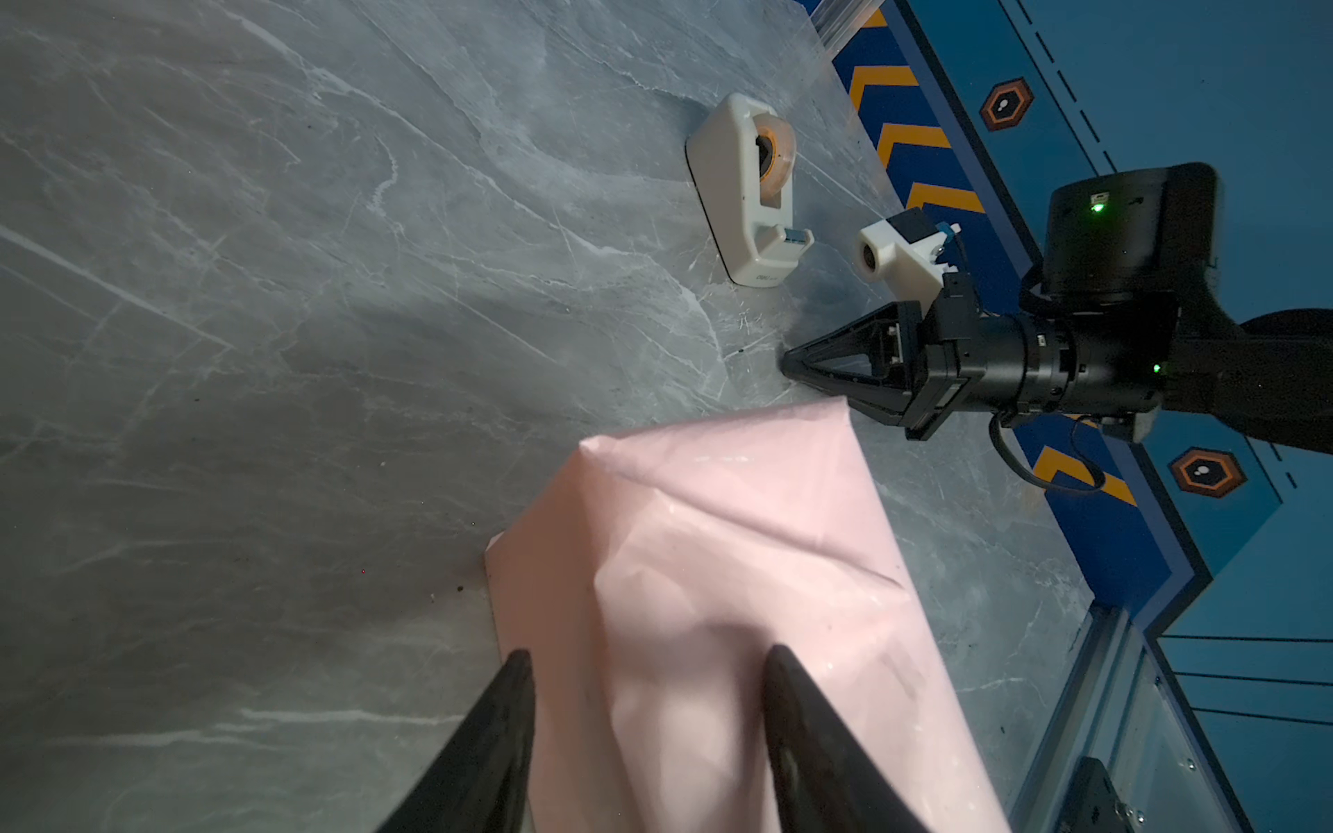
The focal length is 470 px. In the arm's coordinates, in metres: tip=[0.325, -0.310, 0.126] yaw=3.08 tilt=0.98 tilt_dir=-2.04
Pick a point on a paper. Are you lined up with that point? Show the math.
Paper: at (705, 542)
Going straight down, the gripper lands at: (646, 679)
Error right in the picture ≈ 0.004 m
Error up in the picture ≈ 0.023 m
Picture right, in the arm's axes = (cos(yaw), sin(yaw)) = (cos(3.08), sin(3.08)) = (-0.998, 0.062)
Picture up, in the arm's axes = (-sin(yaw), cos(yaw)) = (-0.062, -0.998)
Move = error right × picture right + error up × picture up = 0.004 × (-0.998, 0.062) + 0.023 × (-0.062, -0.998) = (-0.005, -0.023) m
New position = tip + move = (0.325, -0.310) + (-0.005, -0.023) = (0.320, -0.333) m
Length of the move = √((-0.005)² + (-0.023)²) = 0.024 m
Lined up (within 0.02 m)? 0.024 ≥ 0.02, so no
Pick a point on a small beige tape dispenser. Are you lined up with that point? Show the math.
Small beige tape dispenser: at (743, 146)
Going straight down, the gripper lands at: (646, 679)
Error right in the picture ≈ 0.117 m
Error up in the picture ≈ 0.283 m
Picture right, in the arm's axes = (cos(yaw), sin(yaw)) = (cos(3.08), sin(3.08)) = (-0.998, 0.062)
Picture up, in the arm's axes = (-sin(yaw), cos(yaw)) = (-0.062, -0.998)
Move = error right × picture right + error up × picture up = 0.117 × (-0.998, 0.062) + 0.283 × (-0.062, -0.998) = (-0.134, -0.275) m
New position = tip + move = (0.325, -0.310) + (-0.134, -0.275) = (0.191, -0.585) m
Length of the move = √((-0.134)² + (-0.275)²) = 0.306 m
Lined up (within 0.02 m)? 0.306 ≥ 0.02, so no
